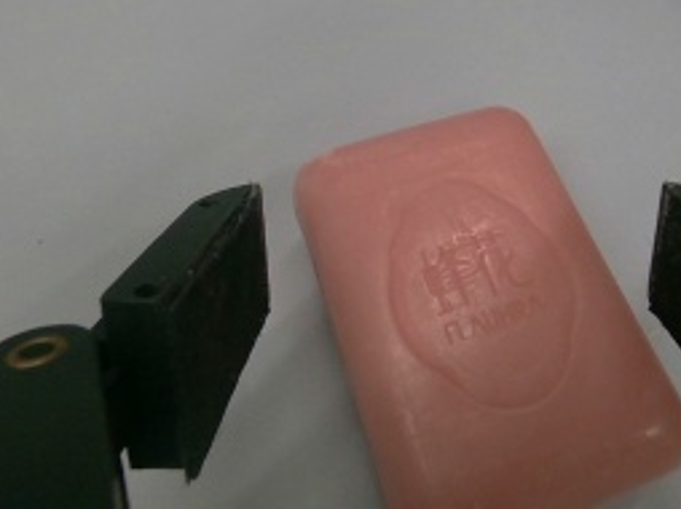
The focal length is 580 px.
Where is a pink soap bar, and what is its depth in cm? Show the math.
Pixel: (518, 408)
Edge pixels: (347, 364), (613, 281)
Apparent size = √((613 - 347)² + (364 - 281)²) = 279 px
Real size ≈ 5.0 cm
Distance = focal length · real size / apparent size = 580 · 5.0 / 279 = 10.4 cm
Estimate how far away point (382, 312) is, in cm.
10.3
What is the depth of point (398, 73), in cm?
16.3
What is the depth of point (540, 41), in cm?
17.1
